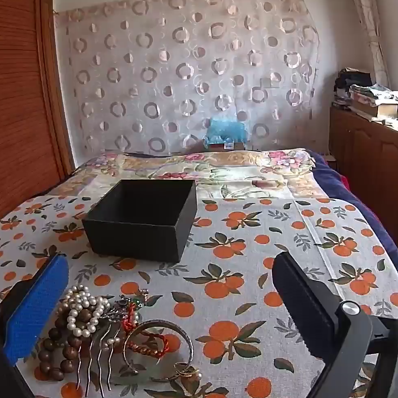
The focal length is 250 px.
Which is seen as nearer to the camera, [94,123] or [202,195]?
[202,195]

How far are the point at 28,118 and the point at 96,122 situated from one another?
45.89 inches

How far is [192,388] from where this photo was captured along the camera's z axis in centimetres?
16.1

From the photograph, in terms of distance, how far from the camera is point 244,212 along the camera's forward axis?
1.290 feet

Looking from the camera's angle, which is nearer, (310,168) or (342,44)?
(310,168)

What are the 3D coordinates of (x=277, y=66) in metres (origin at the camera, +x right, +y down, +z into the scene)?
(0.681, -1.086, 1.815)

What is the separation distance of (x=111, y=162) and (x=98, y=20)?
143.4cm

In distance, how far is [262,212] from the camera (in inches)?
15.40

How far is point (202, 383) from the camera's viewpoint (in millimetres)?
165

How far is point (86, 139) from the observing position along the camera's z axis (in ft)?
7.26

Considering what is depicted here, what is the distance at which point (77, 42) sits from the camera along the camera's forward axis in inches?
69.95

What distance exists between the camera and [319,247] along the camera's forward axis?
30.3cm

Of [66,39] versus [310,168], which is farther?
[66,39]

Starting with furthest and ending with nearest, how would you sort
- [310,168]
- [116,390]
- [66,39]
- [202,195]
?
[66,39] → [310,168] → [202,195] → [116,390]

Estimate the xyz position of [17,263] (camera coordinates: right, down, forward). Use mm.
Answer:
(-266, 102, 291)

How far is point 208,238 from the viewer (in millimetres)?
343

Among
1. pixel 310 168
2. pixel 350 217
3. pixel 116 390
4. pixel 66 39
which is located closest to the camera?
pixel 116 390

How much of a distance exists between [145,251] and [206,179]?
3.134 feet

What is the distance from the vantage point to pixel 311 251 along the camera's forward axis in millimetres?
300

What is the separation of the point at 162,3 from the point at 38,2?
111.9cm

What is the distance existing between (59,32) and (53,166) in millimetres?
1547

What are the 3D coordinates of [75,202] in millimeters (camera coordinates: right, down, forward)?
(-245, 10, 456)

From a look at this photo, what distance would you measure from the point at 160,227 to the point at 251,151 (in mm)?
1305
